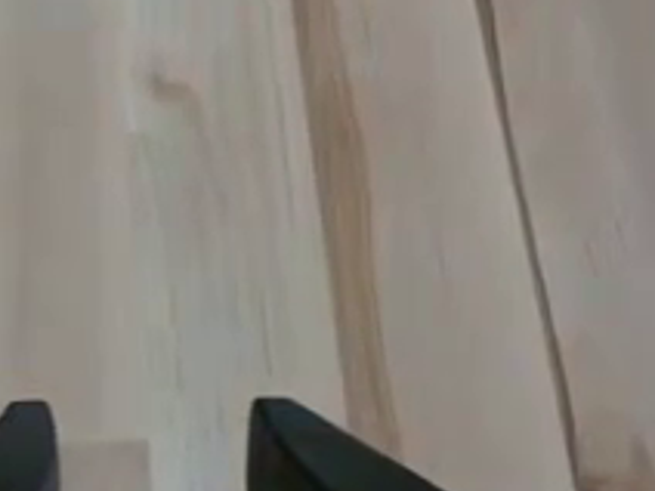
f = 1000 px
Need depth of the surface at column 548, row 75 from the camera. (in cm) 25.6 cm
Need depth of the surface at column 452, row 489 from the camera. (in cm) 22.2 cm
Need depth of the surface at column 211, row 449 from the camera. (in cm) 22.0 cm
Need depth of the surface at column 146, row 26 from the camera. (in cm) 25.5 cm
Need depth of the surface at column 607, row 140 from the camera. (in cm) 25.1 cm
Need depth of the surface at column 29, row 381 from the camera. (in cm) 22.2 cm
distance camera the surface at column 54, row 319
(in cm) 22.7 cm
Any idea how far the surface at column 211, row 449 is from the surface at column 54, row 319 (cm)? 4.7 cm
